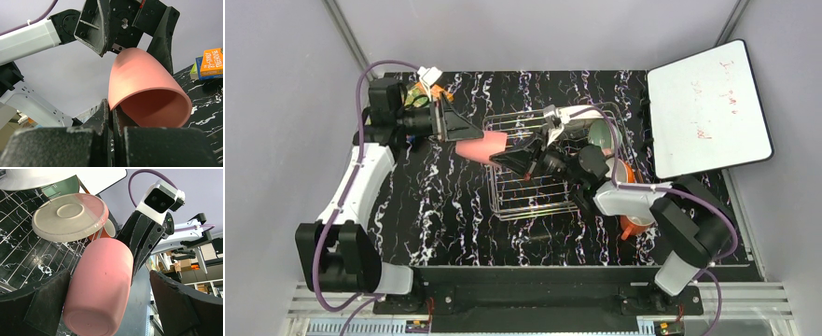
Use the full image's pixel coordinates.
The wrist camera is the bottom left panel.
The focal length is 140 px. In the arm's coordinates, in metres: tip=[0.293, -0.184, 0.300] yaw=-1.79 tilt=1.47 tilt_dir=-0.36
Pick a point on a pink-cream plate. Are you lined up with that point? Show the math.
Pink-cream plate: pixel (69, 215)
Where the gripper would land if lowered vertically: (110, 271)
Offset right in the image ~ 0.024 m (measured in the arm's xy plane; from this camera angle, the point appears left of the landing spot)
Offset up in the image ~ 0.196 m
Image right, in the arm's axes = (cos(yaw), sin(yaw)) = (cos(-1.79), sin(-1.79)) = (-0.217, -0.976)
Image up, in the arm's axes = (-sin(yaw), cos(yaw)) = (0.976, -0.217)
Move = offset right * image right + offset up * image up = 0.024 * (-0.217, -0.976) + 0.196 * (0.976, -0.217) = (0.186, -0.066) m
Target = tip + move = (0.293, -0.184) + (0.186, -0.066) = (0.479, -0.250) m
Length of the move = sqrt(0.186**2 + (-0.066)**2) = 0.197 m
Lined up (within 0.02 m)? 0.197 >= 0.02, so no
